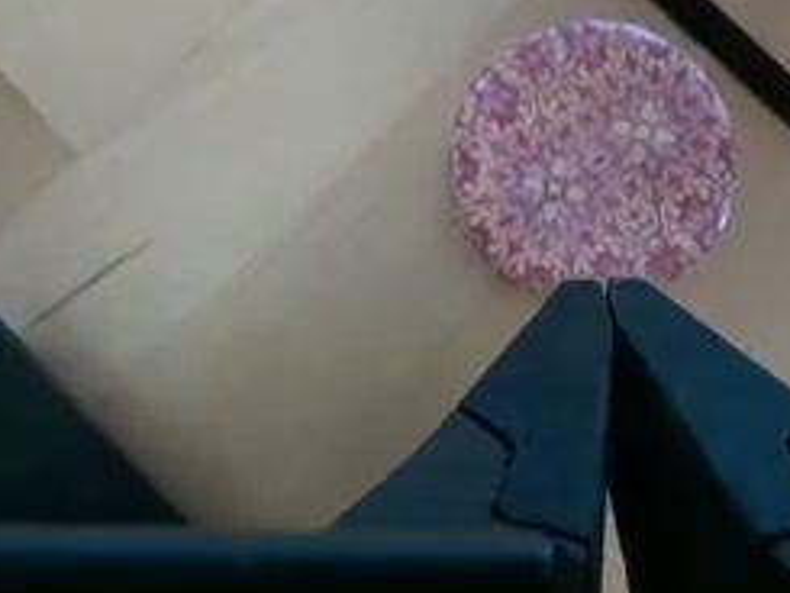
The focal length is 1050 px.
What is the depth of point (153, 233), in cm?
25.3
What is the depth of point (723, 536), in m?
0.064
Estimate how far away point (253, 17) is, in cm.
26.2
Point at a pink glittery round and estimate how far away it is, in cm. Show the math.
Pixel: (594, 159)
Edge pixels: (454, 162), (733, 141)
Span in pixels = sqrt((733 - 454)^2 + (162 - 141)^2) = 280 px
True span ≈ 6.0 cm
Distance from the camera = focal length * true span / span in pixels = 1050 * 6.0 / 280 = 22.5 cm
